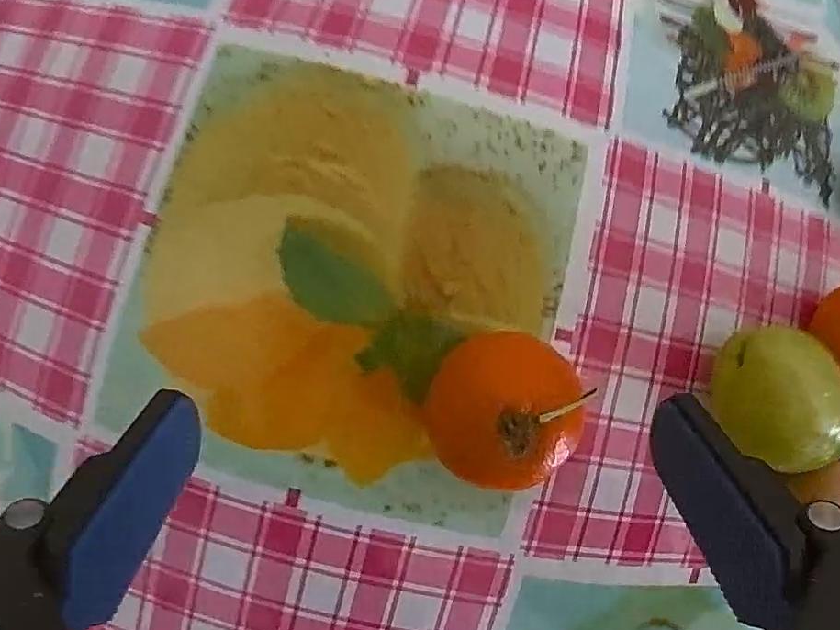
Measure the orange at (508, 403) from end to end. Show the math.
Real size ≈ 3.6 cm
Endpoints: (462, 478), (546, 343)
Size in pixels = √((546 − 462)² + (478 − 343)²) = 159 px
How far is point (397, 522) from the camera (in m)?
0.135
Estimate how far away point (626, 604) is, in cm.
13.4
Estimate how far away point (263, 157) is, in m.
0.152
